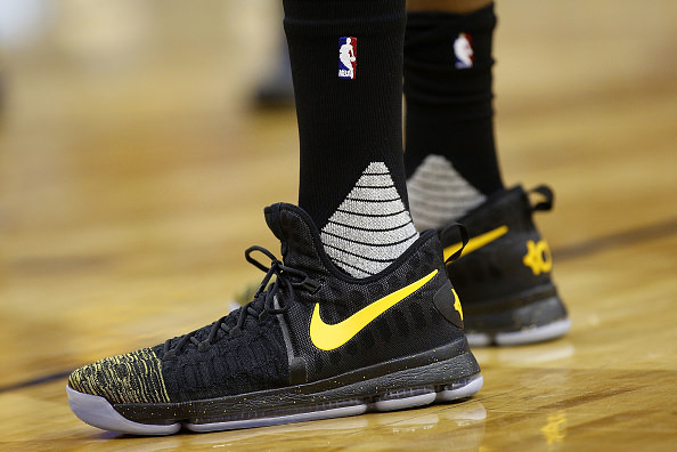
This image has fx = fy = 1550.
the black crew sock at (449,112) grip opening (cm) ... 8
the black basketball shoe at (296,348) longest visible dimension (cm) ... 31
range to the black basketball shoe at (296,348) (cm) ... 119
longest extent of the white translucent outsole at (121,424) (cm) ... 30
